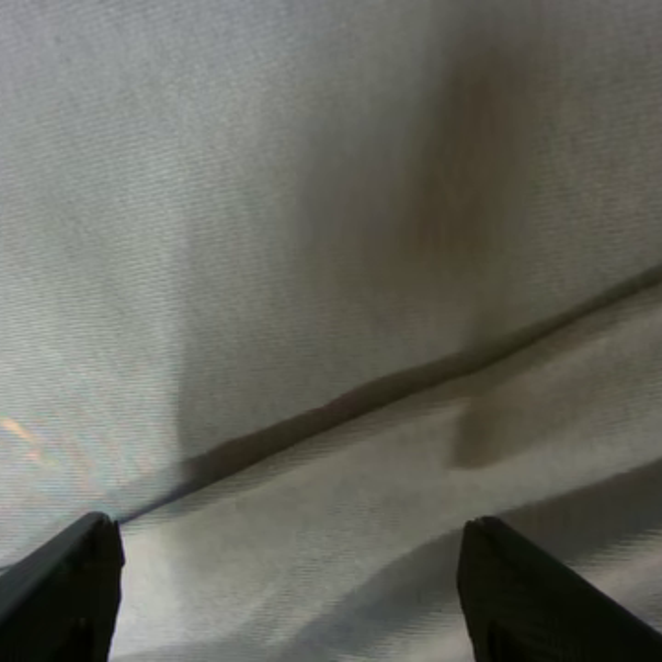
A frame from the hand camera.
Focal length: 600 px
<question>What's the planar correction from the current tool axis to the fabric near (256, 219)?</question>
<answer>0.2 in to the left, 1.8 in up</answer>
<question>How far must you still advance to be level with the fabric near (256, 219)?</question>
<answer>1.2 in</answer>
